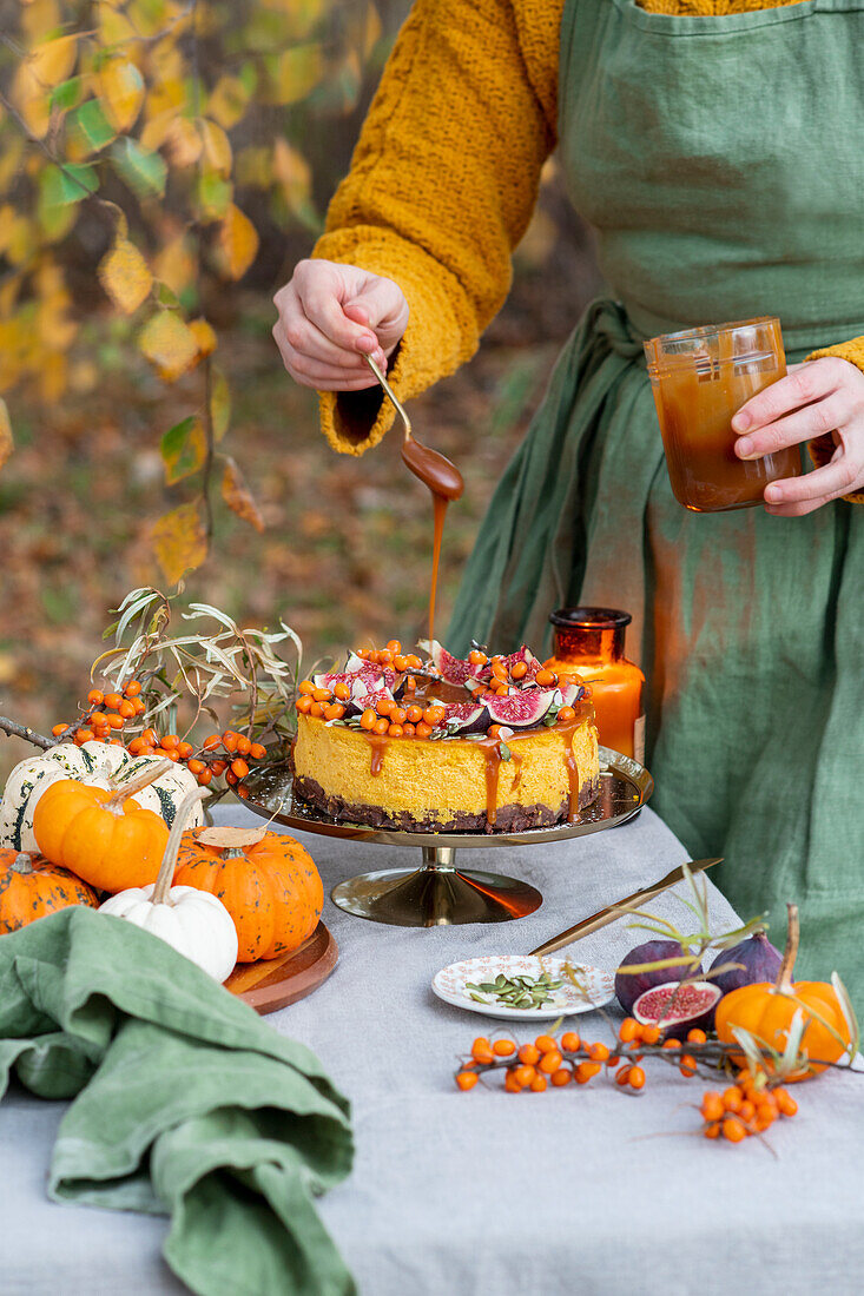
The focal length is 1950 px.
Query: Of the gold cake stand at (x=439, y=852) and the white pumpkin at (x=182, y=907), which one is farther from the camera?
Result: Of the white pumpkin at (x=182, y=907) and the gold cake stand at (x=439, y=852), the one with the larger depth is the gold cake stand.
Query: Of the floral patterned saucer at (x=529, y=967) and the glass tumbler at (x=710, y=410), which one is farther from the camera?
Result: Of the glass tumbler at (x=710, y=410) and the floral patterned saucer at (x=529, y=967), the one with the larger depth is the glass tumbler.
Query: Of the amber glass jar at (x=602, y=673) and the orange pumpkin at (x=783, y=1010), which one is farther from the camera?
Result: Of the orange pumpkin at (x=783, y=1010) and the amber glass jar at (x=602, y=673), the one with the larger depth is the amber glass jar.
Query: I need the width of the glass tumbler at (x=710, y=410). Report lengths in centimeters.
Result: The real-world width of the glass tumbler at (x=710, y=410) is close to 10.2 centimeters.
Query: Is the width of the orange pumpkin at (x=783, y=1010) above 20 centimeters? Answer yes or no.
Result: No
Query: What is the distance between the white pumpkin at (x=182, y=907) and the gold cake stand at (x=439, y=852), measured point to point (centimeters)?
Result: The straight-line distance between the white pumpkin at (x=182, y=907) and the gold cake stand at (x=439, y=852) is 26.6 centimeters.
